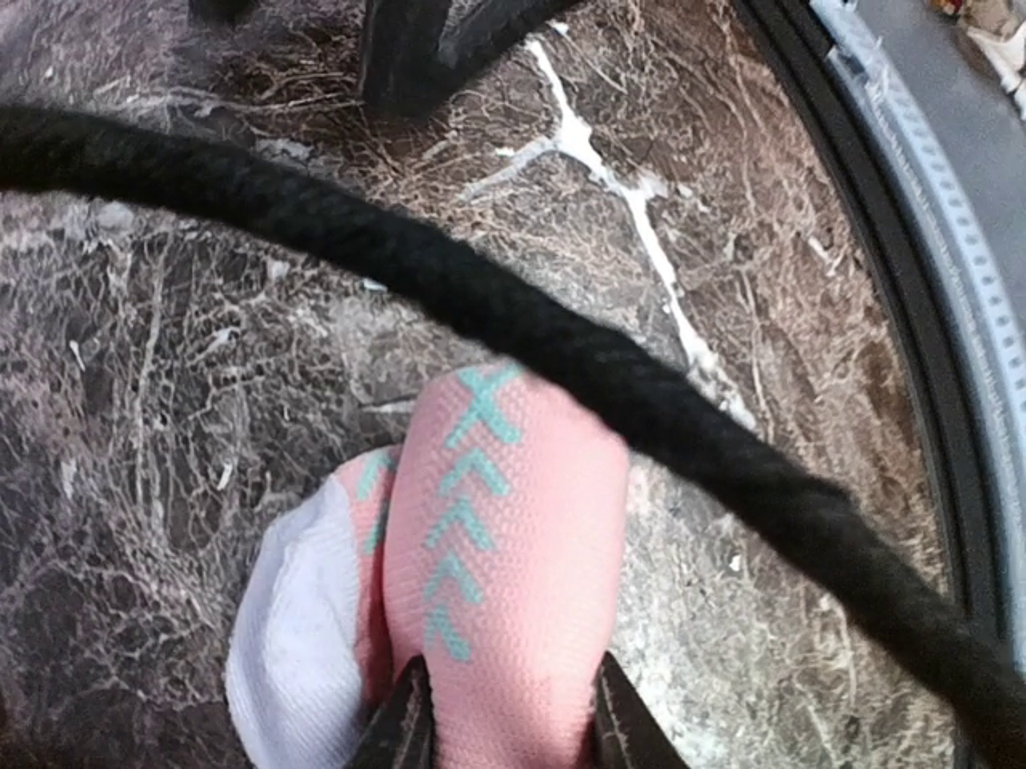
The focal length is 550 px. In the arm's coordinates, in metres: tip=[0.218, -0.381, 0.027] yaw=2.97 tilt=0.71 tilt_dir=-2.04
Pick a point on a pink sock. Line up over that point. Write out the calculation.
Pink sock: pixel (504, 545)
Where the gripper would land: (512, 679)
Offset right in the picture ~ -0.006 m
Offset up in the picture ~ 0.026 m
Picture right, in the arm's axes = (cos(yaw), sin(yaw)) = (cos(2.97), sin(2.97)) = (-0.985, 0.171)
Picture up, in the arm's axes = (-sin(yaw), cos(yaw)) = (-0.171, -0.985)
Move = offset right * picture right + offset up * picture up = -0.006 * (-0.985, 0.171) + 0.026 * (-0.171, -0.985) = (0.001, -0.027) m
Goal = tip + move = (0.218, -0.381) + (0.001, -0.027) = (0.219, -0.408) m
Distance to move = sqrt(0.001**2 + (-0.027)**2) = 0.027 m
Lined up before the move (within 0.02 m)? 0.027 >= 0.02, so no
